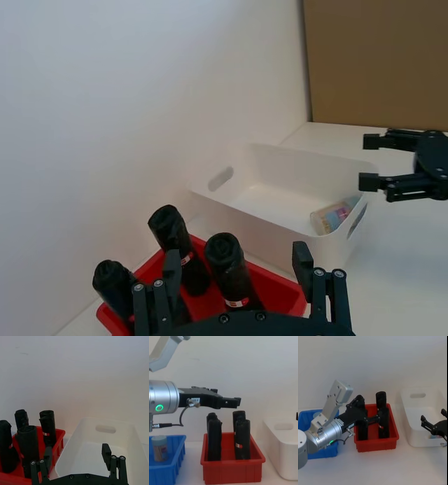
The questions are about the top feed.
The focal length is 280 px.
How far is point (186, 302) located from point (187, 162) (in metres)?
0.268

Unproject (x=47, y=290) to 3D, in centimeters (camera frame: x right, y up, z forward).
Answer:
(-27.2, -19.5, 41.9)

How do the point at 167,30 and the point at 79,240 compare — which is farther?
the point at 167,30

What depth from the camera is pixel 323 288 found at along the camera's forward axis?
0.495ft

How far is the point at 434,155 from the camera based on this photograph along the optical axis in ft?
0.853

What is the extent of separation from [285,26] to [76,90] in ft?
1.895

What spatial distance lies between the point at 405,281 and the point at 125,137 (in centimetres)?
48.2

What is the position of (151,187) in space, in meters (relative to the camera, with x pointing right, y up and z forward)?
(-0.140, -0.044, 0.526)

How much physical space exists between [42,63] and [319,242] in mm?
433

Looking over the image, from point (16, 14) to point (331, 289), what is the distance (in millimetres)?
449

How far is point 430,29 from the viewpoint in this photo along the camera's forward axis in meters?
0.598

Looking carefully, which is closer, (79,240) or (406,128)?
(79,240)

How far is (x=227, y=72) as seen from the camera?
621 millimetres

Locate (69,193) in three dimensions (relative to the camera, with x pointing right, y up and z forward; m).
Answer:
(-0.238, -0.045, 0.418)

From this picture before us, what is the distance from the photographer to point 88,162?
16.95 inches

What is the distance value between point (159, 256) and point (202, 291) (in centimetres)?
8.8

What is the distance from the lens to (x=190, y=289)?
0.424 m

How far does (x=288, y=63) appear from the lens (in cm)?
78.7

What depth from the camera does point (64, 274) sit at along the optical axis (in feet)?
1.423

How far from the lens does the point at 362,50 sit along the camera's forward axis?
2.317 ft

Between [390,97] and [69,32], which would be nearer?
[69,32]

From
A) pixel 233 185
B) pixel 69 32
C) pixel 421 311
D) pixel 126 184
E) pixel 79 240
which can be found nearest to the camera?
pixel 421 311

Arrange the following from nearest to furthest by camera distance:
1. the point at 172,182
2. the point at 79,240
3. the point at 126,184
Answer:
the point at 79,240 < the point at 126,184 < the point at 172,182
